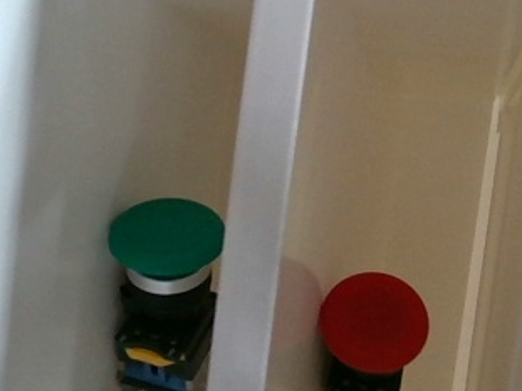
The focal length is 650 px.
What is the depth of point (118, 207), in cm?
21.2
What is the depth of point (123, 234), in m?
0.209
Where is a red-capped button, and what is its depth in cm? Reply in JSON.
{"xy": [373, 316], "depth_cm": 23.1}
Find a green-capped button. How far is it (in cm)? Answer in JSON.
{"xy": [163, 239], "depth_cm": 20.8}
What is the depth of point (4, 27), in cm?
14.7
